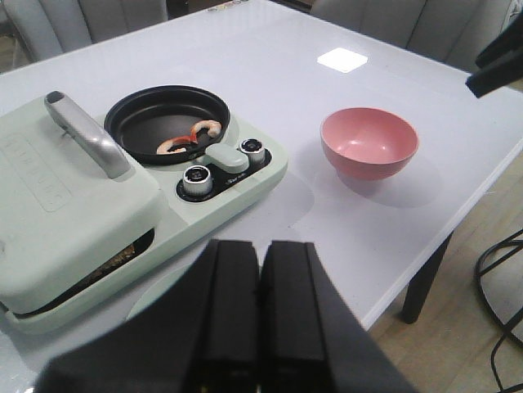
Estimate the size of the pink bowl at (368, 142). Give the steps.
Physical span ~ 13.3 cm
Opposite edges: (322, 144), (417, 144)
Span in the image = 417 - 322 = 95 px
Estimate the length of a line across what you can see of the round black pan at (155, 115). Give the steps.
Physical span ~ 16.3 cm
Opposite edges: (104, 124), (227, 124)
Span in the image = 227 - 104 = 123 px
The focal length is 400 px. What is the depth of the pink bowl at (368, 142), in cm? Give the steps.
Depth = focal length * physical span / span in the image = 400 * 13.3 / 95 = 56.0 cm
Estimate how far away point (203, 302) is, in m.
0.08
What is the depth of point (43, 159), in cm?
42.1
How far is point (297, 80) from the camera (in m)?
0.79
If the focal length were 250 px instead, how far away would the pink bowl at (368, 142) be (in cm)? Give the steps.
Depth = focal length * physical span / span in the image = 250 * 13.3 / 95 = 35.0 cm
